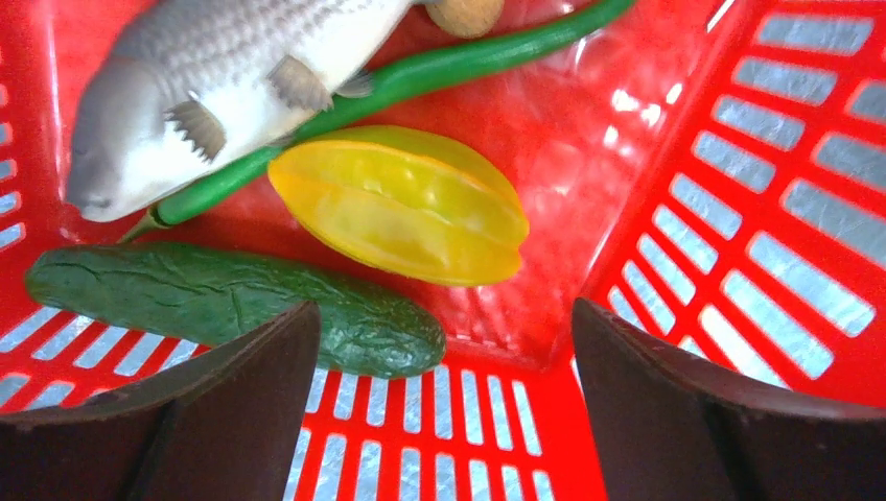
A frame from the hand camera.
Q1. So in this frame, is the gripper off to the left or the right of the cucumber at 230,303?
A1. right

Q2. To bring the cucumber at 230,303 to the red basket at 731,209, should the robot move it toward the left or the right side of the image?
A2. right

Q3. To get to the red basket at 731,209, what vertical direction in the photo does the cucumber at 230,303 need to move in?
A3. up

